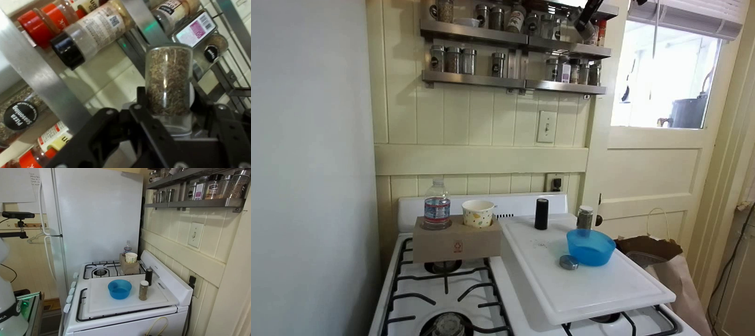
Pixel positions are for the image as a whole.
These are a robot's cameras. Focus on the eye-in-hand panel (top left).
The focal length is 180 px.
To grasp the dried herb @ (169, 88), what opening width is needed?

0.037 meters

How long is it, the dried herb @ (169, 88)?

0.056 meters

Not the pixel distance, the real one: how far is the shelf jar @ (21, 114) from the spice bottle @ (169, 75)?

0.158 meters

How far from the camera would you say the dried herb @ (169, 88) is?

0.149 meters

